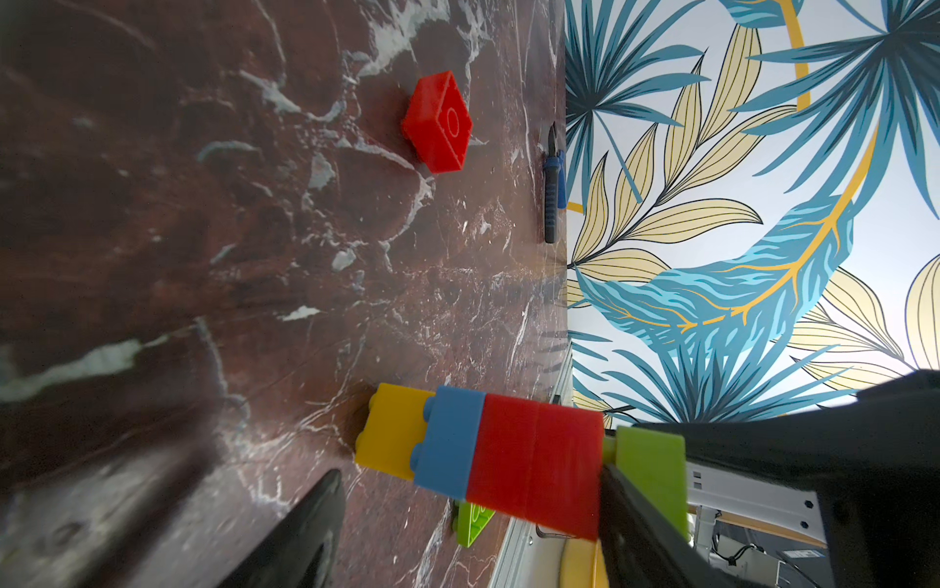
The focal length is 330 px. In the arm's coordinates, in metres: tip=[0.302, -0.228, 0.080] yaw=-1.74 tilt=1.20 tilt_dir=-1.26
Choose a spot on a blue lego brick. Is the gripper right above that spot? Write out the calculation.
Blue lego brick: pixel (442, 458)
Where the gripper would land: (306, 437)
Error right in the picture ~ 0.008 m
Error up in the picture ~ -0.001 m
Picture right, in the arm's axes = (cos(yaw), sin(yaw)) = (cos(-1.74), sin(-1.74)) = (-0.168, -0.986)
Picture up, in the arm's axes = (-sin(yaw), cos(yaw)) = (0.986, -0.168)
Move = error right * picture right + error up * picture up = 0.008 * (-0.168, -0.986) + (-0.001) * (0.986, -0.168) = (-0.002, -0.008) m
Goal = tip + move = (0.302, -0.228) + (-0.002, -0.008) = (0.300, -0.236) m
Length of the move = sqrt((-0.002)**2 + (-0.008)**2) = 0.008 m
Lined up (within 0.02 m)? 0.008 < 0.02, so yes
